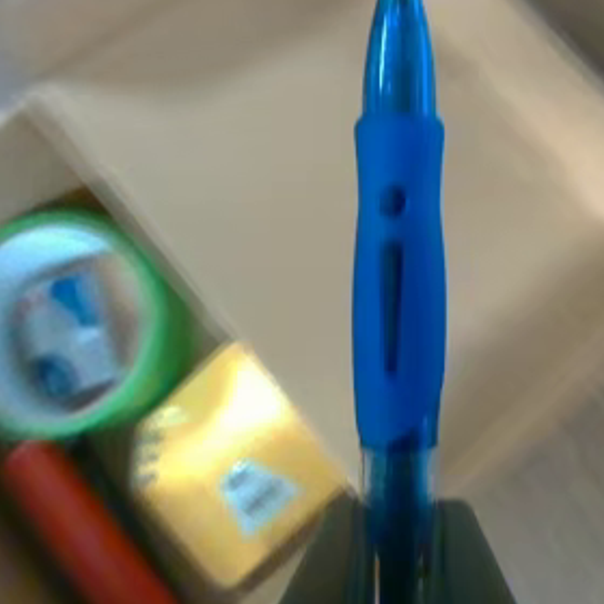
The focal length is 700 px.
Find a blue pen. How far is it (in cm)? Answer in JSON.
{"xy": [397, 262], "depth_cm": 8.5}
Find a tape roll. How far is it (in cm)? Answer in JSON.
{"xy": [52, 240], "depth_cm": 29.8}
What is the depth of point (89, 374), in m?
0.310
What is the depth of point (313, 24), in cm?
26.0
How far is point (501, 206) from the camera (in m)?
0.249
